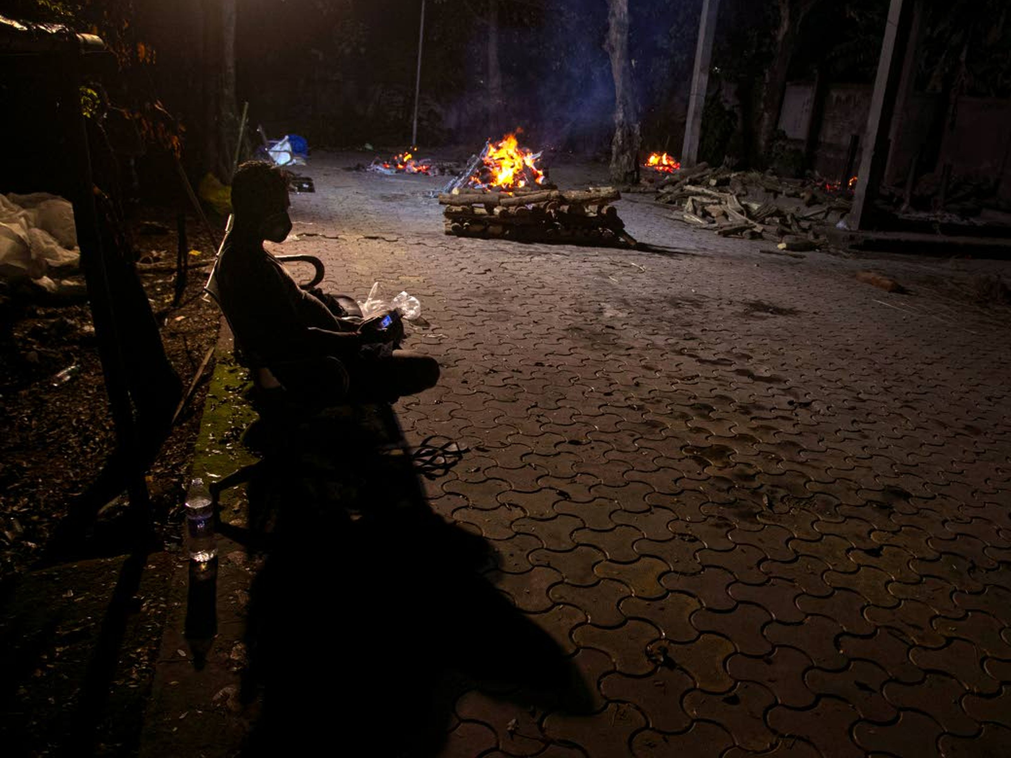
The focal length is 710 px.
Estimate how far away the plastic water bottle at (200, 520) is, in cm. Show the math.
Opposite edges: (196, 477), (203, 563)
Actual size ≈ 39.0 cm
Apparent size = √((203 − 196)² + (563 − 477)²) = 86 px
Depth = focal length × actual size ÷ apparent size = 710 × 39.0 ÷ 86 = 322.0 cm
